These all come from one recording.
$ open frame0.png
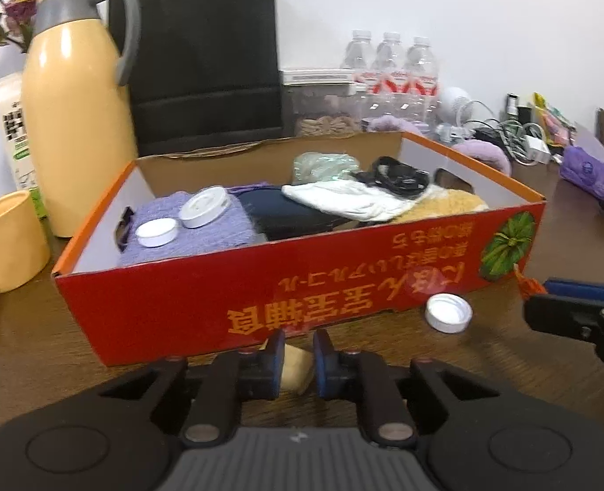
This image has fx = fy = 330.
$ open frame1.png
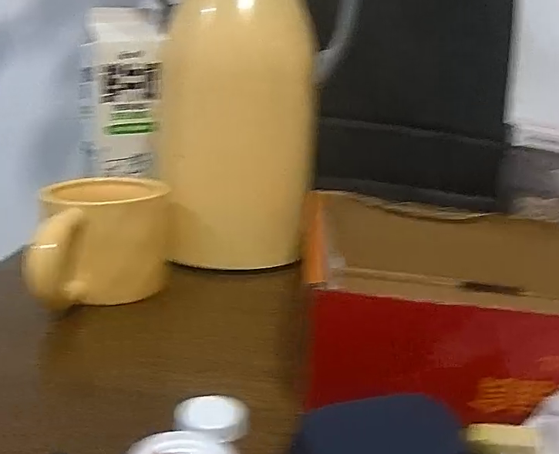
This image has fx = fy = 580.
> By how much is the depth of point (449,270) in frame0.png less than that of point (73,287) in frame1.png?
178 mm
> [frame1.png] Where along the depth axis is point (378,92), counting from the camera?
584 mm
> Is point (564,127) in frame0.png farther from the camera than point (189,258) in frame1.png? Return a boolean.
true
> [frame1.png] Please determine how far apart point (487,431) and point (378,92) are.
417 mm
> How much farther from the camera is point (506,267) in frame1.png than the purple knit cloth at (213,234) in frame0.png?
269 mm
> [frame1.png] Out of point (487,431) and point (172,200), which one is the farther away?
point (172,200)
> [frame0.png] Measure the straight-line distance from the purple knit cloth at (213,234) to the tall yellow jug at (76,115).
229 mm
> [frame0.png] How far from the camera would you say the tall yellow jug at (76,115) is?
266 mm
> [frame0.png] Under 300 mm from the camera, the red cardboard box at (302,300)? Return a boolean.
true
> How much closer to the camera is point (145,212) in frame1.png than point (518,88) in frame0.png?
225 mm
